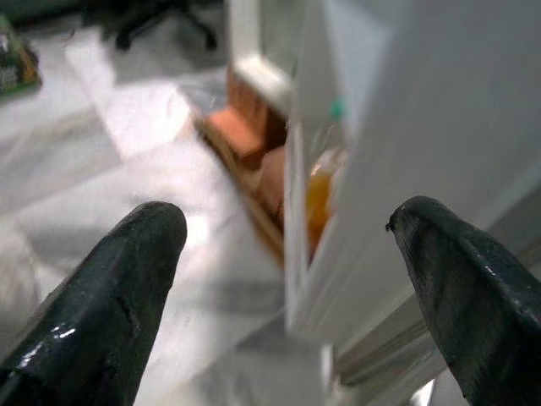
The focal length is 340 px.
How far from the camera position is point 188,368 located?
0.69 metres

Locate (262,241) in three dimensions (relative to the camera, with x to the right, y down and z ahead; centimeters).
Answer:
(-2.0, 10.6, 86.2)

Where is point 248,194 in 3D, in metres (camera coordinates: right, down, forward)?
(-0.057, -0.011, 0.879)

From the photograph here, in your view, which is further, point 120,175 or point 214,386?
point 120,175

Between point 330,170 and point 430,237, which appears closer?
point 430,237

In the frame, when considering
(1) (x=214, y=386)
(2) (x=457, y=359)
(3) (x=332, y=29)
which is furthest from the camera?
(1) (x=214, y=386)

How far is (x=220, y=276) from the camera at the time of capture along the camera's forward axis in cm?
81.5

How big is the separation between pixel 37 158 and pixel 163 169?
1.201 feet

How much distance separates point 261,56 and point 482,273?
939 mm

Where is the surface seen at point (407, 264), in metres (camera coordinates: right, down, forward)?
(0.039, 0.018, 0.097)

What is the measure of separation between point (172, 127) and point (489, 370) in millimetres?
1105

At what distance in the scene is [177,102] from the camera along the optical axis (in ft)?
3.77

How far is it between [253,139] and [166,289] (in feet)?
2.96

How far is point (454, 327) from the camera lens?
73mm

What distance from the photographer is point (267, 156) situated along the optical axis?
79.1 cm

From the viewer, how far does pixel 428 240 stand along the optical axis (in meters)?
0.08

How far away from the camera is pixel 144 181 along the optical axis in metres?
0.95

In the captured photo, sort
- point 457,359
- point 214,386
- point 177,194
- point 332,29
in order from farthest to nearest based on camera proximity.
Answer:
point 177,194
point 214,386
point 332,29
point 457,359

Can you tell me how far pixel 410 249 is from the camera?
0.09m

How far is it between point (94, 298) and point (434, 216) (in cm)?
7.5

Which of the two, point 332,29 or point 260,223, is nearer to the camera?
point 332,29

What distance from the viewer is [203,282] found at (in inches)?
31.62

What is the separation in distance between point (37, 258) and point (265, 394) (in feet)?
2.04
